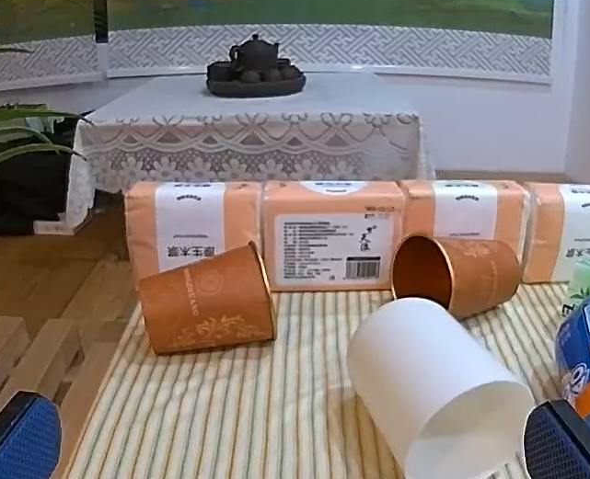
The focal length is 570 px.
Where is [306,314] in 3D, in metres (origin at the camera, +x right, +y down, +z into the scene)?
(0.009, 0.059, 0.438)

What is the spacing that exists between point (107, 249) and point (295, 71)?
0.624 metres

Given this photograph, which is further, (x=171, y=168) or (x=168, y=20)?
(x=168, y=20)

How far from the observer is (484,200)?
0.452 meters

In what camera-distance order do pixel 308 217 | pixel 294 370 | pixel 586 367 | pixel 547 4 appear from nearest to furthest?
1. pixel 586 367
2. pixel 294 370
3. pixel 308 217
4. pixel 547 4

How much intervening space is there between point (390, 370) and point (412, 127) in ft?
2.885

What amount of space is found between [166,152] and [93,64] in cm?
79.3

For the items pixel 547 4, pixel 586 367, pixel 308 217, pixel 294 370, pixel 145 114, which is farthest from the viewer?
pixel 547 4

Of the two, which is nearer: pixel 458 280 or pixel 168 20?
pixel 458 280

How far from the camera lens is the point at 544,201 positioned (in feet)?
1.477

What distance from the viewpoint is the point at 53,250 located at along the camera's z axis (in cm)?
128.0

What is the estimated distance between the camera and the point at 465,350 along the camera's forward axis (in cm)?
27.2

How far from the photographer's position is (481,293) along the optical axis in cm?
40.1

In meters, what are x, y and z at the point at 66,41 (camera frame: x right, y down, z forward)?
(-0.744, -0.642, 1.660)

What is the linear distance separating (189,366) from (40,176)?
1128 mm

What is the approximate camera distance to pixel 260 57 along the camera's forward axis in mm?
1318

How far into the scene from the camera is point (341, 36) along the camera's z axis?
5.572ft

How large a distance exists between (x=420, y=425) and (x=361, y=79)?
57.13 inches

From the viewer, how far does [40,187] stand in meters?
1.320

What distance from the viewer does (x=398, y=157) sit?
1.118 m

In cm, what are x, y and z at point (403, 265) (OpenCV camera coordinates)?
(8.6, 2.0, 44.1)

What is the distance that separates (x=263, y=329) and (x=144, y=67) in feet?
5.099

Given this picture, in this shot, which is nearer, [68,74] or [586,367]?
[586,367]
